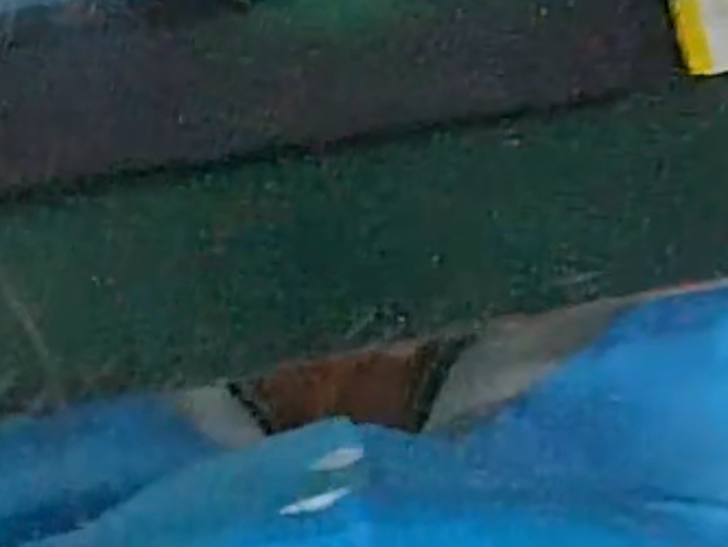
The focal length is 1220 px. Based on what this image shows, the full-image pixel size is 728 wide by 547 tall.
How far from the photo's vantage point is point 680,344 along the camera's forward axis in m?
0.555

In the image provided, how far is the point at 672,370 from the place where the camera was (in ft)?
1.805

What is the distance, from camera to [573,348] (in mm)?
530

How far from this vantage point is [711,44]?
0.333 m

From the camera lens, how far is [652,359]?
1.797 ft

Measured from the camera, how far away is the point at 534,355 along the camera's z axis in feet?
1.703

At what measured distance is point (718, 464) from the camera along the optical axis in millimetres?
546

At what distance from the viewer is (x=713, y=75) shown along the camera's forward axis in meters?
0.334

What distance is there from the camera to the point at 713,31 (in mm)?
333
